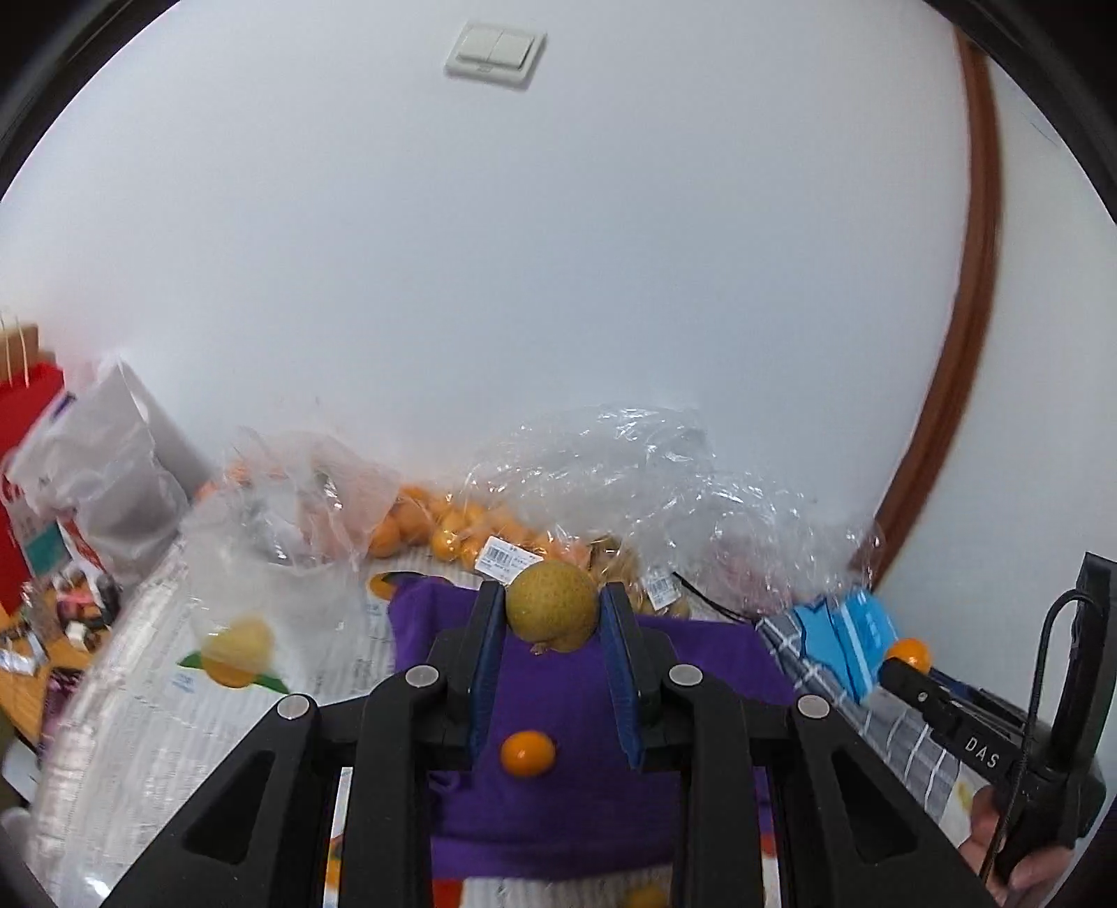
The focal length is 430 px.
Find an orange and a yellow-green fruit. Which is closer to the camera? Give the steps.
Orange: pixel (525, 751), depth ≈ 22.4 cm
Yellow-green fruit: pixel (552, 597), depth ≈ 11.1 cm
Depths: 11.1 < 22.4
Closer to the camera: yellow-green fruit
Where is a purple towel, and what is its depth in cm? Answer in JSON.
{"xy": [587, 818], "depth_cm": 21.1}
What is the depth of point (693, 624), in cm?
37.7
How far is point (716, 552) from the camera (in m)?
0.491
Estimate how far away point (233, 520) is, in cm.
24.5
